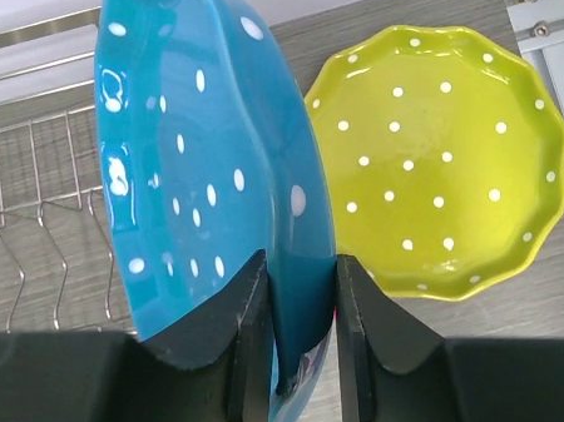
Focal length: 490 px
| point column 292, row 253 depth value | 12.1 centimeters. |
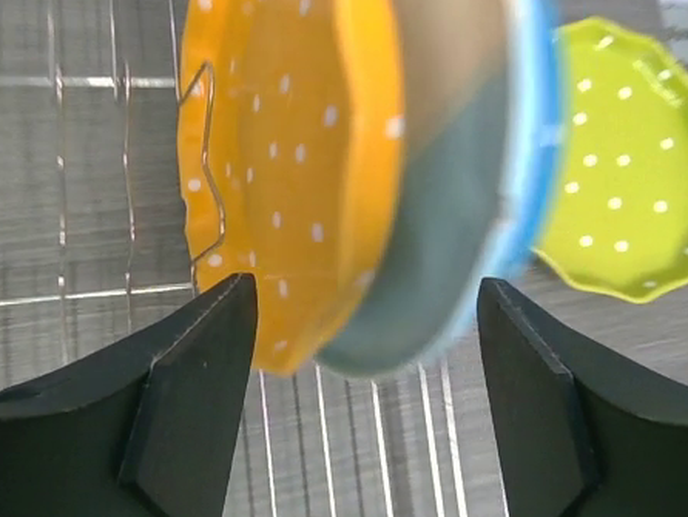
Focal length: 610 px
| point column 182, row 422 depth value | 9.8 centimeters. |
